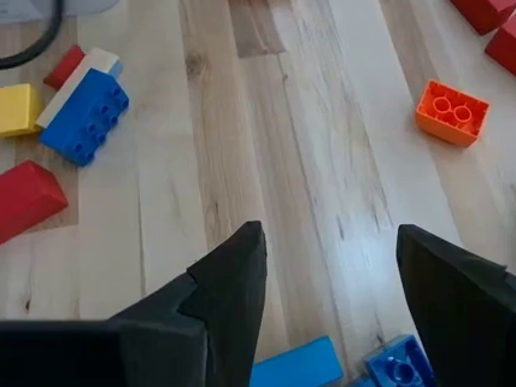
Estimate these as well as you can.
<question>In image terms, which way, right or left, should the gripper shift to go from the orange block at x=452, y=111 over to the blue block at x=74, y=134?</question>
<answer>left</answer>
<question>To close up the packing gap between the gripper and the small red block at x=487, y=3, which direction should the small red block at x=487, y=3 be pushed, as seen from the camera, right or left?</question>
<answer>left</answer>
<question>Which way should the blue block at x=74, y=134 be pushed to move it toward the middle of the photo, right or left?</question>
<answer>right</answer>
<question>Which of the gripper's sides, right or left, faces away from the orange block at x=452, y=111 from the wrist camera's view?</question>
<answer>left</answer>
